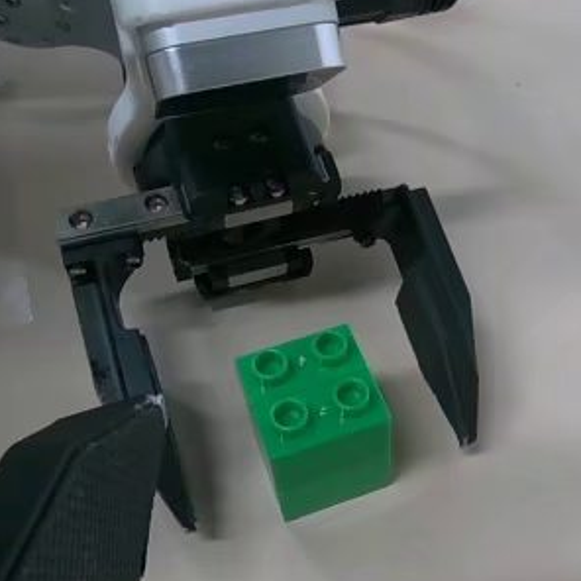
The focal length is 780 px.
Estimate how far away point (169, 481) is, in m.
0.196
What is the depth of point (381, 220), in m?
0.231
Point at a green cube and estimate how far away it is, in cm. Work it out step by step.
Position in the image: (315, 397)
Edges: (295, 341), (348, 499)
Size in pixels = sqrt((348 - 295)**2 + (499 - 341)**2) = 167 px
True size ~ 4.4 cm
Depth = focal length * true size / size in pixels = 780 * 4.4 / 167 = 20.6 cm
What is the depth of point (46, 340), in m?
0.239
